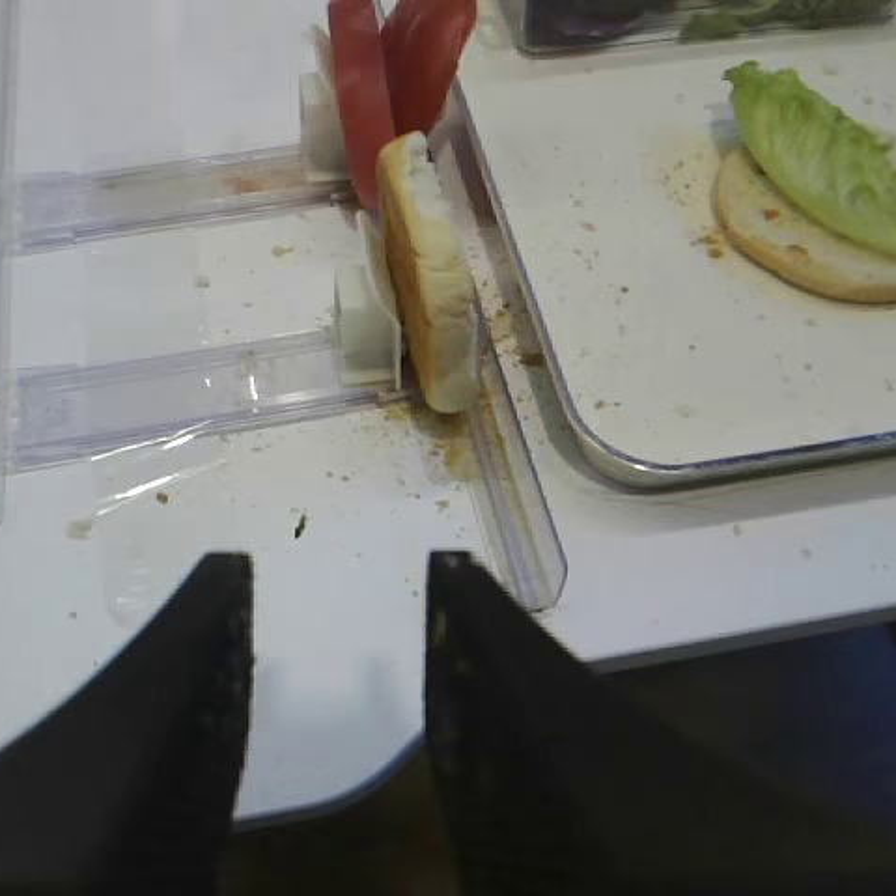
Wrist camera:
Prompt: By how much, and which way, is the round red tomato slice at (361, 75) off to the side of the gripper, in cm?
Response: 1.1 centimetres right, approximately.

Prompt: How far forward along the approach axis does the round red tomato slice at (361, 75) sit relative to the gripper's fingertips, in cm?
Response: Roughly 23.5 centimetres.

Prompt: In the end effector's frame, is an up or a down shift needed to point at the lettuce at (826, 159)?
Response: Shift up.

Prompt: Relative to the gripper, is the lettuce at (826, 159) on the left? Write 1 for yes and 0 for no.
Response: 0

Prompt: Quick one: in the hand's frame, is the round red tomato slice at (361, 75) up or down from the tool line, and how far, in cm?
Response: Move 6.0 centimetres up.

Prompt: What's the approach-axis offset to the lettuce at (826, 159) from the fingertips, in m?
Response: Approximately 0.242 metres.

